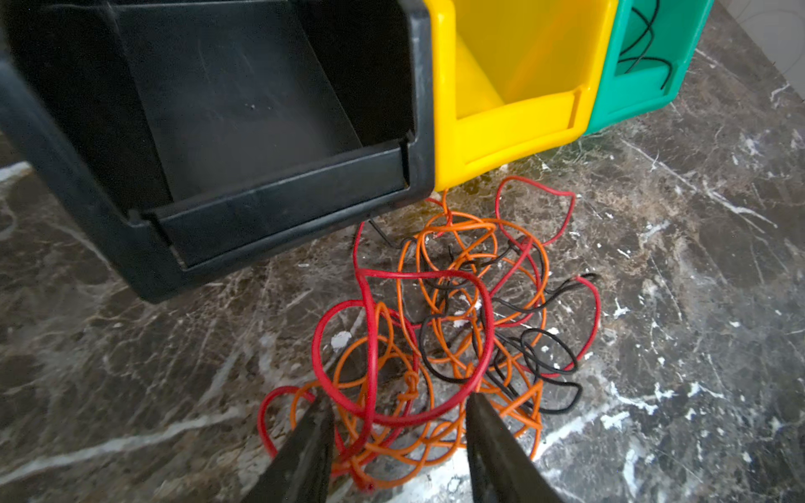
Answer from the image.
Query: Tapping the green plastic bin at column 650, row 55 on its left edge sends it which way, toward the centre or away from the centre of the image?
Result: away from the centre
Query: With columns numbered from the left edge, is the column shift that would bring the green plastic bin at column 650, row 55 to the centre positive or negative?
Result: negative
